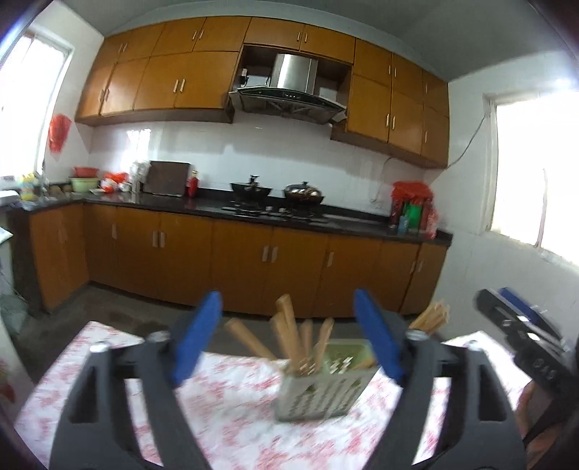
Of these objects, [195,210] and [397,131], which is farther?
[397,131]

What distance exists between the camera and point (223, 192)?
1.775 metres

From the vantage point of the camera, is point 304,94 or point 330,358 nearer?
point 330,358

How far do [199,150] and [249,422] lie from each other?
1.900 metres

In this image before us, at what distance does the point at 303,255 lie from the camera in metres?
1.420

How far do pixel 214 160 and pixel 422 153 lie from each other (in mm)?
1783

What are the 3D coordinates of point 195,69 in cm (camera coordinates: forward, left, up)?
(120.1, 69.1, 123.4)

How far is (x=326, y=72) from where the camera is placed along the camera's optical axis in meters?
1.539

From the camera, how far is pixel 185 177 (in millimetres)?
1668

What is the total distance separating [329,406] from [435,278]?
183.8 cm

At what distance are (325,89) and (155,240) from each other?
1.868 metres

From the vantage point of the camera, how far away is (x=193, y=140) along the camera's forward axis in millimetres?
1668

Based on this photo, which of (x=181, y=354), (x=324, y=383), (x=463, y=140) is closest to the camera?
(x=181, y=354)

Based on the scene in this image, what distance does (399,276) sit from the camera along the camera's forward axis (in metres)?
1.558

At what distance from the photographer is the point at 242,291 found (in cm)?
143.3

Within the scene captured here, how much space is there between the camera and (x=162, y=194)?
5.383 ft

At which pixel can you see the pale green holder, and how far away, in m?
(318,391), 0.238 m

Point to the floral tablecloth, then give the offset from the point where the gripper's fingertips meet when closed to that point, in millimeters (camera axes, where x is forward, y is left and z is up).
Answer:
(232, 394), offset (170, 96, -236)

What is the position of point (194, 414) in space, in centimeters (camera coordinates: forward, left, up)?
(23.6, 14.5, -27.6)
